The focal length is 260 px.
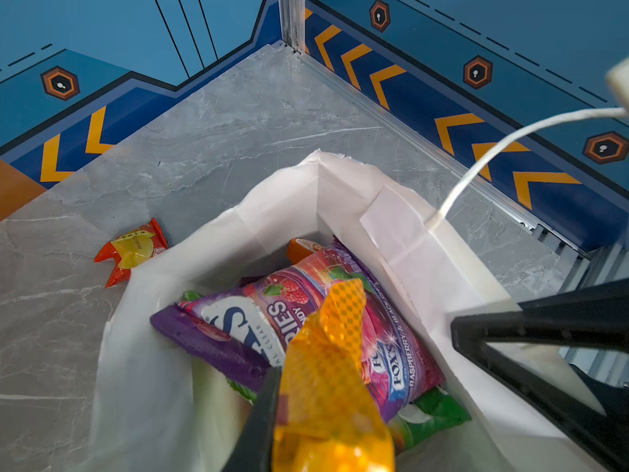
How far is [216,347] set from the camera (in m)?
0.139

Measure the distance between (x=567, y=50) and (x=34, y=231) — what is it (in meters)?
0.804

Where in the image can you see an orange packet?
(327,360)

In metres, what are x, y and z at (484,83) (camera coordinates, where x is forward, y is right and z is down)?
(0.422, 0.268, -0.226)

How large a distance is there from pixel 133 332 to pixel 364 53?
0.604m

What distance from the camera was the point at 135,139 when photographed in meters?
0.489

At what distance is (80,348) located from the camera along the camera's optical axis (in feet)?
1.169

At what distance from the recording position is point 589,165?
394 mm

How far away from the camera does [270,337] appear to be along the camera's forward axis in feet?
0.486

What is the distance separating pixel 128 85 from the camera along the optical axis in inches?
18.04

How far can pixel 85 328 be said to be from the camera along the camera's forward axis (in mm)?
366

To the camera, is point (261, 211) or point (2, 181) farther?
point (2, 181)

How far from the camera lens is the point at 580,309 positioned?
0.103 meters

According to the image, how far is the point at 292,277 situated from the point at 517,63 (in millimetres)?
441

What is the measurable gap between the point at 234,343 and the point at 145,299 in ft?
0.169

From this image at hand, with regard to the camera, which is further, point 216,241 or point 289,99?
point 289,99

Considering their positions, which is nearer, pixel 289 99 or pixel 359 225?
pixel 359 225

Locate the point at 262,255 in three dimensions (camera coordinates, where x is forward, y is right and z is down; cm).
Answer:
(19.7, -3.9, 1.3)

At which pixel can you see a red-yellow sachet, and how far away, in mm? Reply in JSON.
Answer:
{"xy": [133, 249], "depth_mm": 375}
